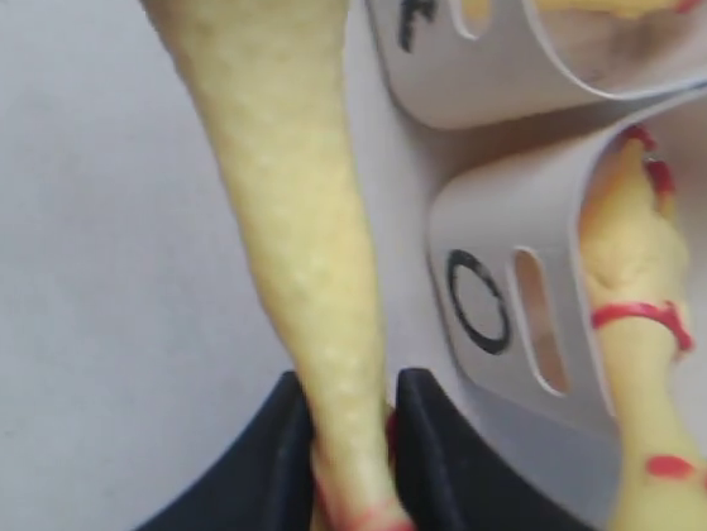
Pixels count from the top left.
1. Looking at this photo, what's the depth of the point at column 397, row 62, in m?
0.37 meters
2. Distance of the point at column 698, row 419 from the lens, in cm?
34 centimeters
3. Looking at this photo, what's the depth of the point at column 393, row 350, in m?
0.40 meters
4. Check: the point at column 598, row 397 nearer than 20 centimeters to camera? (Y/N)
N
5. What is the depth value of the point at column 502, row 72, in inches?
11 inches
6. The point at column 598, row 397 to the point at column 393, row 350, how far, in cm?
14 centimeters
